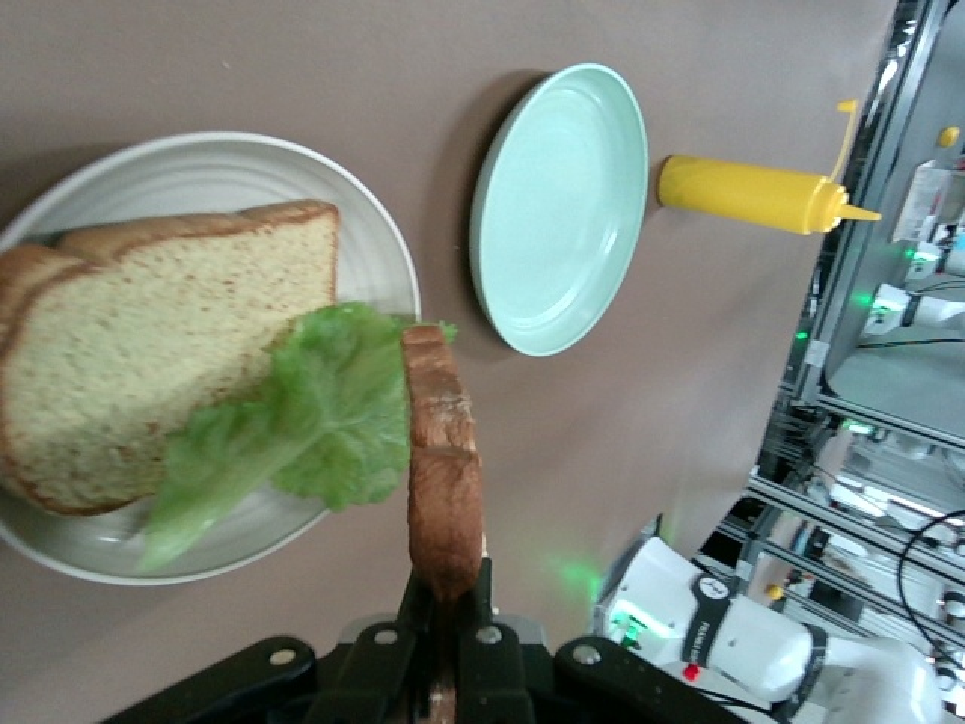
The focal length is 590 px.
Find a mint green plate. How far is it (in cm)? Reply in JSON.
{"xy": [561, 192], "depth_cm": 42.2}
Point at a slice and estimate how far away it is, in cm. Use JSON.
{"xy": [145, 323], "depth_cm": 20.5}
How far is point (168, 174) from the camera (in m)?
0.213
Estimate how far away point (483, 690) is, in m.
0.094
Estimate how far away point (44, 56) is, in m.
0.189
